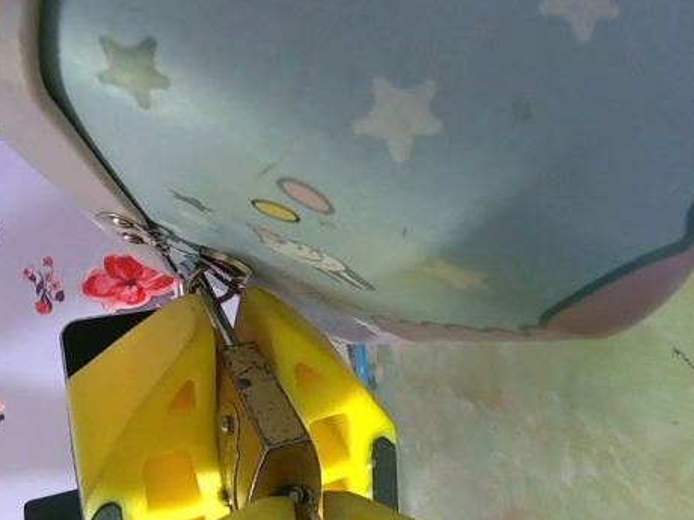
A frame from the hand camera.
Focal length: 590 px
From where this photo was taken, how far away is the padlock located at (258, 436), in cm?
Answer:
8.3 cm.
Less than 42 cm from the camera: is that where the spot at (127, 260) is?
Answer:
No.
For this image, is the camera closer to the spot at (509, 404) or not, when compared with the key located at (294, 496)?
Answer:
No.
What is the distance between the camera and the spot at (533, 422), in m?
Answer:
0.222 m.
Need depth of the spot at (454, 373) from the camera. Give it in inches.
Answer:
11.6 in.
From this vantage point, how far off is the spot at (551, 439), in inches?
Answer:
8.3 in.
